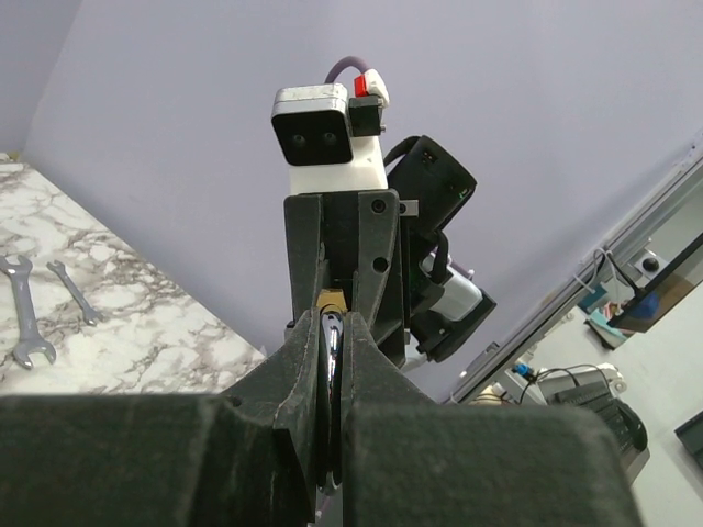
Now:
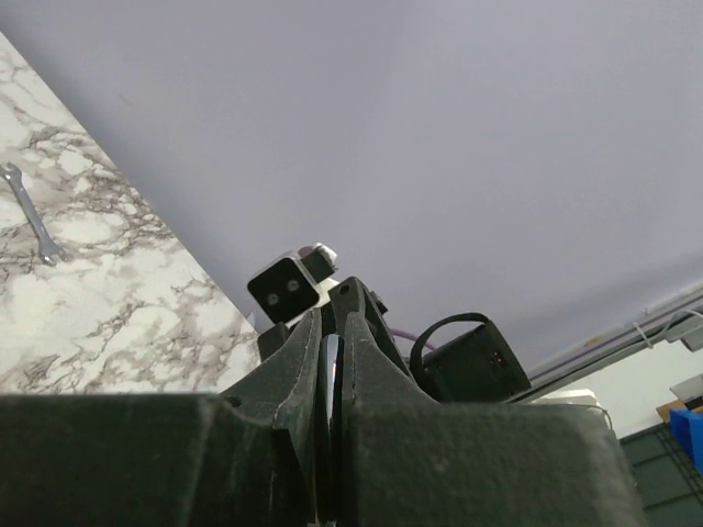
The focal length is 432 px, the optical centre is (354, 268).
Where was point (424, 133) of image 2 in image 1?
hidden
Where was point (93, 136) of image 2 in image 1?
[114, 231]
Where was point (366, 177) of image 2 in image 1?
hidden
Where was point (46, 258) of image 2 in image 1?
[89, 321]
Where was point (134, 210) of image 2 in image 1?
[152, 279]
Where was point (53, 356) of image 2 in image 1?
[102, 387]
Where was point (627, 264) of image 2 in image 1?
[550, 226]
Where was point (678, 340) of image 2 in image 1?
[613, 280]
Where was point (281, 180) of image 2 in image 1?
[259, 229]
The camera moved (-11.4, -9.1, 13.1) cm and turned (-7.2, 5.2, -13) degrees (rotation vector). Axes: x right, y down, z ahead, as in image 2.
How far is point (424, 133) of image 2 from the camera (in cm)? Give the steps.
In image 1: hidden, so can't triangulate
Estimated depth ≈ 62.5 cm
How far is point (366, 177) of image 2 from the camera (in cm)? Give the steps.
In image 1: hidden, so can't triangulate
Estimated depth ≈ 66.6 cm
